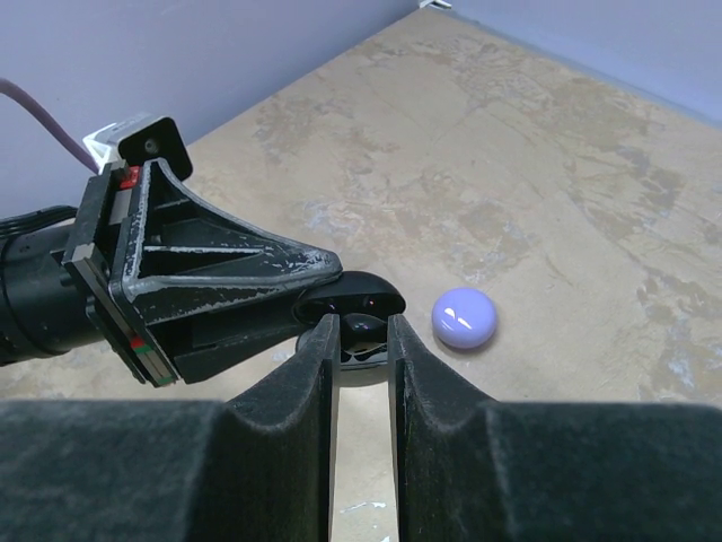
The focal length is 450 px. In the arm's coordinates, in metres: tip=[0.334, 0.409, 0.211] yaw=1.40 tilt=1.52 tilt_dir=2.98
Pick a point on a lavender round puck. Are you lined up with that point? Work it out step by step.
Lavender round puck: pixel (463, 315)
Going straight down, the gripper lands at: (380, 369)
Gap right in the image ≈ 0.046 m
Gap up in the image ≈ 0.099 m
Image right, in the arm's axes = (cos(yaw), sin(yaw)) = (cos(1.40), sin(1.40)) = (0.170, 0.985)
Image up, in the arm's axes = (-sin(yaw), cos(yaw)) = (-0.985, 0.170)
Move = gap right * image right + gap up * image up = 0.046 * (0.170, 0.985) + 0.099 * (-0.985, 0.170) = (-0.090, 0.062) m
Target = tip + move = (0.334, 0.409) + (-0.090, 0.062) = (0.244, 0.471) m
Distance to move = sqrt((-0.090)^2 + 0.062^2) = 0.109 m
Lined up (within 0.02 m)? 0.109 >= 0.02, so no
